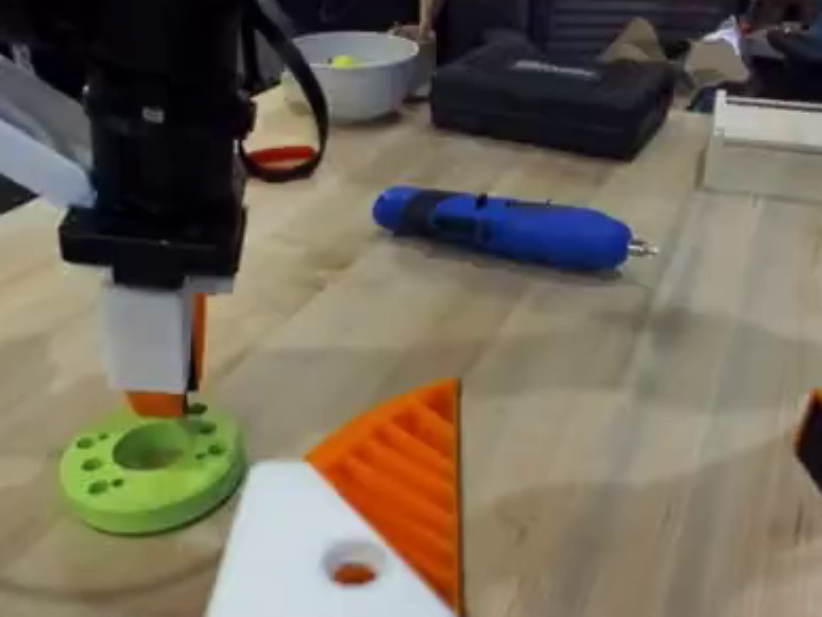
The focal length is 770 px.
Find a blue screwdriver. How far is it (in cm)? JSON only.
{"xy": [568, 238], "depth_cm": 57.0}
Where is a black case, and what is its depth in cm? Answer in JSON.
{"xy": [577, 107], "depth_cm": 76.6}
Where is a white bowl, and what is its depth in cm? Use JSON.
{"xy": [365, 90], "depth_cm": 81.5}
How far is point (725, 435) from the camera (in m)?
0.441
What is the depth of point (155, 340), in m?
0.353
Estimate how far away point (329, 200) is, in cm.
70.0
